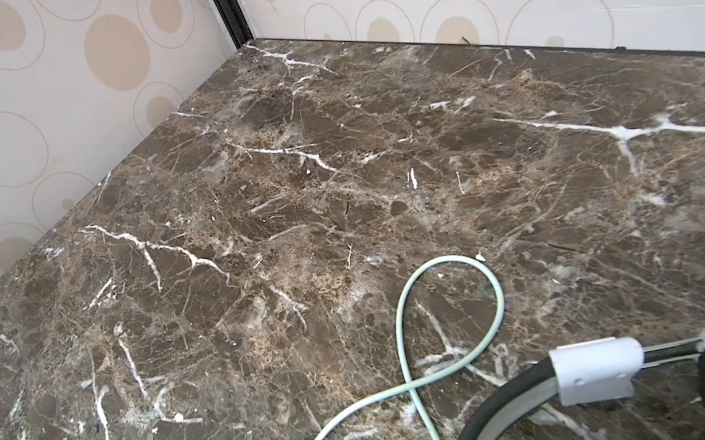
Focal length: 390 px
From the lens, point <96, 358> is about 34.8 centimetres away.
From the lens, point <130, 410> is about 29.9 centimetres away.
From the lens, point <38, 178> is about 56.4 centimetres away.
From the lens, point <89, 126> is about 60.6 centimetres away.
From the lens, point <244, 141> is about 51.4 centimetres away.
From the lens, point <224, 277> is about 36.7 centimetres away.
